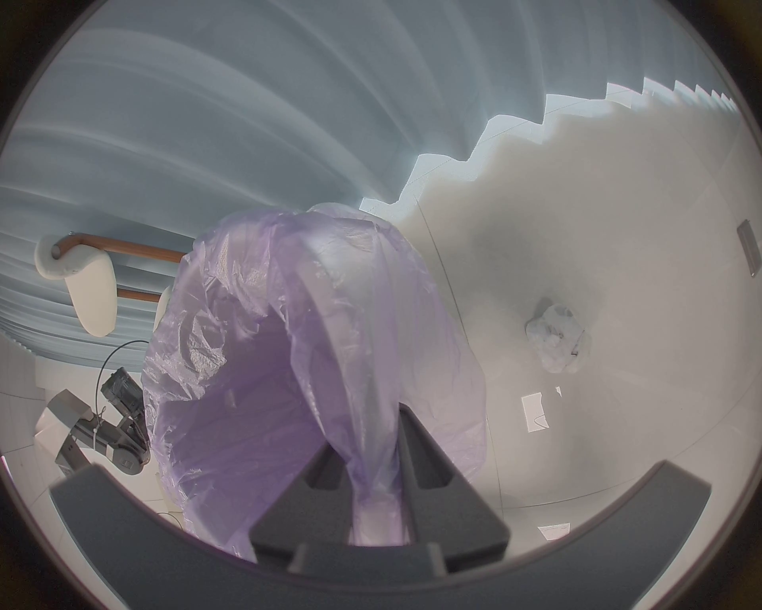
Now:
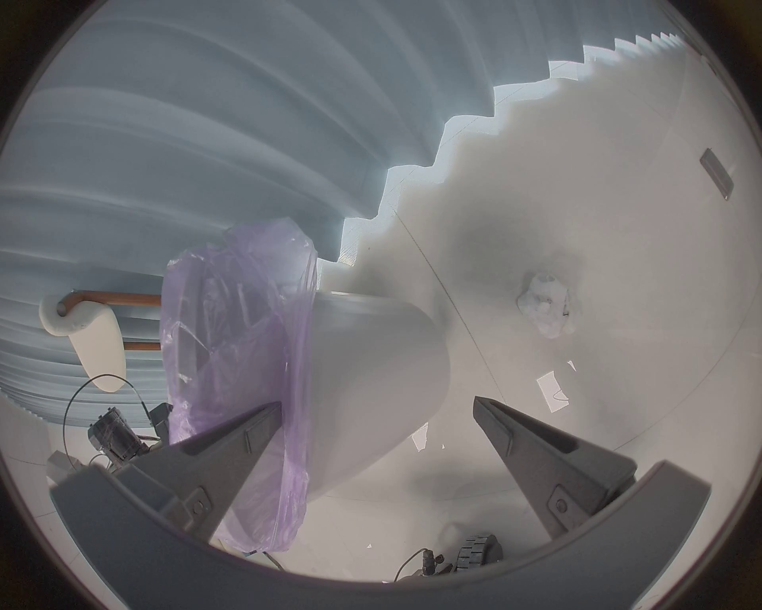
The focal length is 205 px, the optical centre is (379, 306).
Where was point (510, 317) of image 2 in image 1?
[515, 339]
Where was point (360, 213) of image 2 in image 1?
[380, 196]
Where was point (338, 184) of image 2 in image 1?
[362, 161]
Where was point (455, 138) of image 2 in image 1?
[496, 138]
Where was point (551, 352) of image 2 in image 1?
[547, 385]
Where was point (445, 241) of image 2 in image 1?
[464, 244]
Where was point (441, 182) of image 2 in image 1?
[473, 181]
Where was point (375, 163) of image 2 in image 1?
[406, 146]
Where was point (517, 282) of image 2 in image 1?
[530, 305]
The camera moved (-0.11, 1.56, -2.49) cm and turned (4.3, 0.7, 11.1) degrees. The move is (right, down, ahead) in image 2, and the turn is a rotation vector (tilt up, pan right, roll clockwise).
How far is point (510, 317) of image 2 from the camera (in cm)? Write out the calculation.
In image 1: (515, 339)
Lens distortion: too large to triangulate
Depth by eye ≈ 34.3 cm
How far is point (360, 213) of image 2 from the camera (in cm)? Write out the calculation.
In image 1: (380, 196)
Lens distortion: too large to triangulate
Depth by eye ≈ 50.4 cm
